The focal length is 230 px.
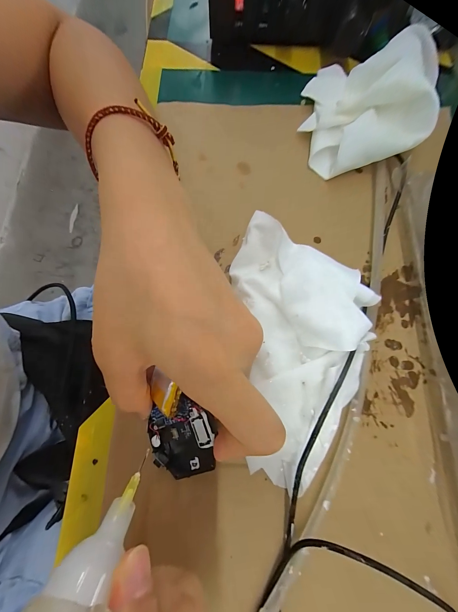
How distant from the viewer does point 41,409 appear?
0.262 meters

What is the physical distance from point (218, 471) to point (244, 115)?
0.274 meters

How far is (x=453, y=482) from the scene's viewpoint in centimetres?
13.5

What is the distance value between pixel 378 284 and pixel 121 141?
0.194m

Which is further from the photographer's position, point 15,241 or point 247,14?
point 15,241

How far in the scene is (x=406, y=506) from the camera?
132 millimetres

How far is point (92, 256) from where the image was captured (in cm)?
100.1

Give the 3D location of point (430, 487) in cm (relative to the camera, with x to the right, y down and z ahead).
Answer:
(11.8, 10.6, 13.5)

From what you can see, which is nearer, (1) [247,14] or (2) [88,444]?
(2) [88,444]

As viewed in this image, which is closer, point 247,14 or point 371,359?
point 371,359

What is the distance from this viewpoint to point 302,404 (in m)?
0.132

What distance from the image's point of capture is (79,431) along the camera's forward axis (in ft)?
0.472

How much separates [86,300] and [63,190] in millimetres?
1099

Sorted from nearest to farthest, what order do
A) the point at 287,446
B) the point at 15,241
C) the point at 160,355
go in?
the point at 160,355 → the point at 287,446 → the point at 15,241

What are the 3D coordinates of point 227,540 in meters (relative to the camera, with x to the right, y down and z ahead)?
(-0.001, 0.132, 0.130)

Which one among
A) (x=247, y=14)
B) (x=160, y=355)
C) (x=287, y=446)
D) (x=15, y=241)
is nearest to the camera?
(x=160, y=355)

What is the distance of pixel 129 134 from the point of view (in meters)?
0.137

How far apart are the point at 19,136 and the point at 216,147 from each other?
53.97 inches

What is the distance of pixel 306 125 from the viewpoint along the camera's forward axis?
7.61 inches

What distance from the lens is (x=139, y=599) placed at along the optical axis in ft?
0.234

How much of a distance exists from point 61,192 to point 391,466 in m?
1.490

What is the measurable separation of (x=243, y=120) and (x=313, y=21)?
126mm

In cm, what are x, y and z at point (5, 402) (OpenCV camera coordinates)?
(-22.5, 9.7, 23.2)
